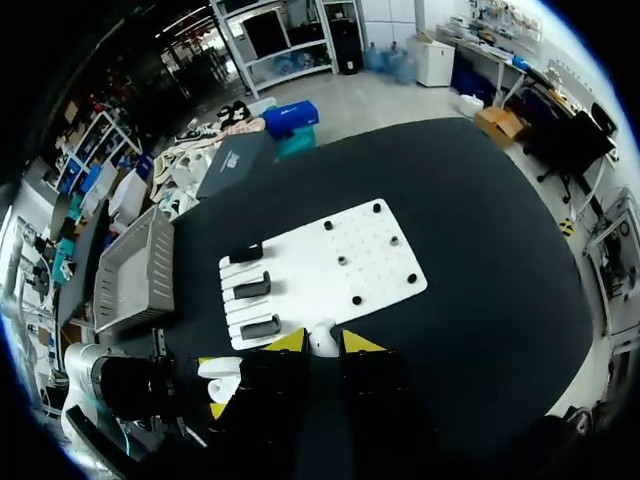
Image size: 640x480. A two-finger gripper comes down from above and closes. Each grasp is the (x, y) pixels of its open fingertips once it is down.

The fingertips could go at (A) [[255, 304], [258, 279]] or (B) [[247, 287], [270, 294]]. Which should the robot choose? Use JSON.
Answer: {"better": "A", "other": "too_narrow"}

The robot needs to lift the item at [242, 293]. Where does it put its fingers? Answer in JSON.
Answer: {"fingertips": [[256, 277], [261, 303]]}

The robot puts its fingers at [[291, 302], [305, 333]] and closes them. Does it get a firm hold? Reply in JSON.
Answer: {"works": false, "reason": "slips"}

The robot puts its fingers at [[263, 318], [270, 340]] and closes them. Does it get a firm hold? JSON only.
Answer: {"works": true}

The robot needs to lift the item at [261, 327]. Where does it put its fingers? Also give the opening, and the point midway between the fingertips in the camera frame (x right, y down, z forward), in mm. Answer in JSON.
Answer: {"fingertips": [[263, 315], [271, 343]], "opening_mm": 42, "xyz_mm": [-80, 110, 273]}

